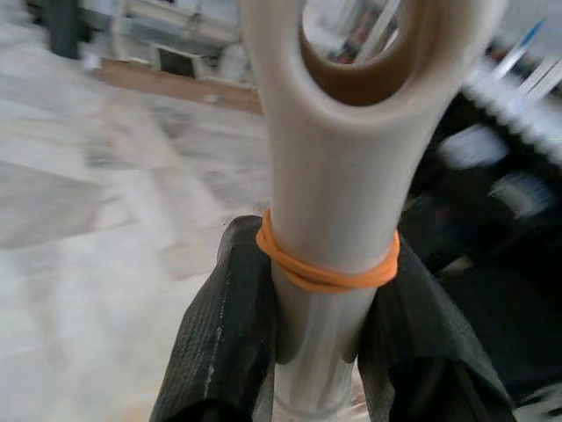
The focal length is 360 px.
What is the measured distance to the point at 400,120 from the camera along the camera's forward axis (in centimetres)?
6.4

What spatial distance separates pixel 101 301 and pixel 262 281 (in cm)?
93.8

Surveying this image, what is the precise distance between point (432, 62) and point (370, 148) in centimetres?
1.8

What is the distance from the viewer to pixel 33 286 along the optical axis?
83.9 centimetres

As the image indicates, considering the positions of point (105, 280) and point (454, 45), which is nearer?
point (454, 45)

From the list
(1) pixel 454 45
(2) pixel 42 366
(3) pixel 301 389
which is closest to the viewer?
(1) pixel 454 45

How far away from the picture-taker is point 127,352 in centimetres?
82.2

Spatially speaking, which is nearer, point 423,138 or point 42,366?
point 423,138

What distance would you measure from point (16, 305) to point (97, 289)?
0.163 meters

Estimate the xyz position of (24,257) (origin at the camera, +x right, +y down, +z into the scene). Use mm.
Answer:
(-630, 115, 872)

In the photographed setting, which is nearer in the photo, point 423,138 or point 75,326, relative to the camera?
point 423,138

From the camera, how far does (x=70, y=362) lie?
77.7 cm

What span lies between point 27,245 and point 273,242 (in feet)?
3.439

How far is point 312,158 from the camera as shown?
2.63 inches

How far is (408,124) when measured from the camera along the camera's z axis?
0.213 ft

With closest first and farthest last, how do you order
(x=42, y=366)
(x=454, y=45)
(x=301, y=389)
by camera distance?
(x=454, y=45)
(x=301, y=389)
(x=42, y=366)

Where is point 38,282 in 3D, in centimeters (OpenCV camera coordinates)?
(-57.8, 17.2, 84.6)

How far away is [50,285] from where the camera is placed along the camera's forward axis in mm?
853

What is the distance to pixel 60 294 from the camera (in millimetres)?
849

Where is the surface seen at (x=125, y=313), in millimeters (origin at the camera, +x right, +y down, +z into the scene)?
(-386, 252, 875)

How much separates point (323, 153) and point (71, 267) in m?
1.006

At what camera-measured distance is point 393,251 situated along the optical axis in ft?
0.213
